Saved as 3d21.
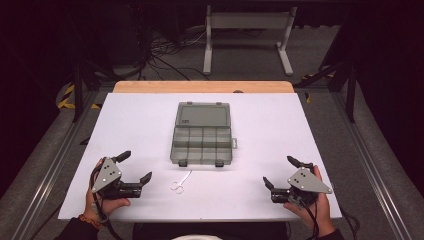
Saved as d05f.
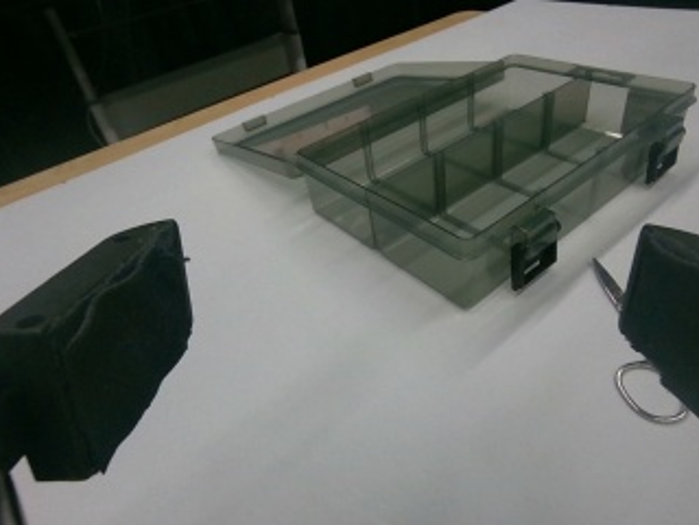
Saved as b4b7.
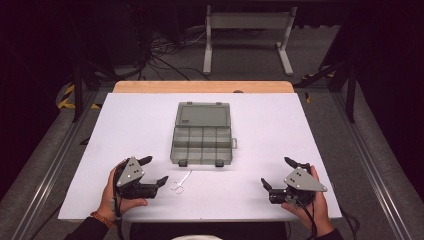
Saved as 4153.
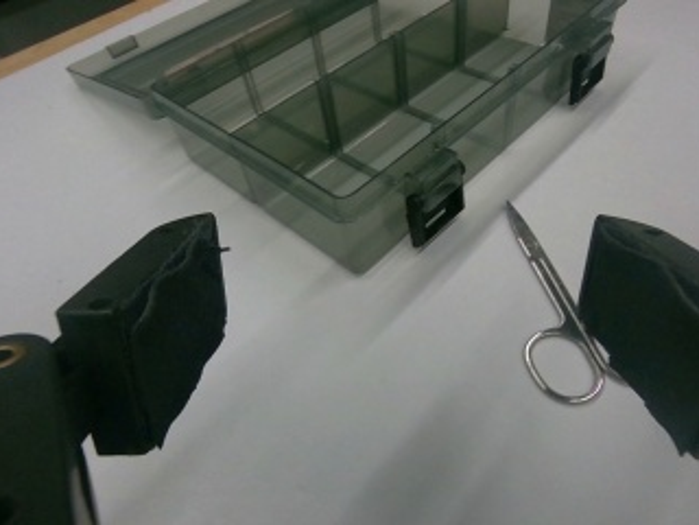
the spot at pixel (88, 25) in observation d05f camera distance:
1.475 m
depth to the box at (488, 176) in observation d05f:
0.284 m
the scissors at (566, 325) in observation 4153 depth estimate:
0.154 m
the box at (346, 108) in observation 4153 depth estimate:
0.221 m
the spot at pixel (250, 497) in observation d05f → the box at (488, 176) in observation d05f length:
0.215 m
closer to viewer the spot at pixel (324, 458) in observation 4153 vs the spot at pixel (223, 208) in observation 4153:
The spot at pixel (324, 458) in observation 4153
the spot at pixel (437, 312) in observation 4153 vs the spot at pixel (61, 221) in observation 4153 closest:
The spot at pixel (437, 312) in observation 4153
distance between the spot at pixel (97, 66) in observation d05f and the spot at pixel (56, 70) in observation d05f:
0.130 m
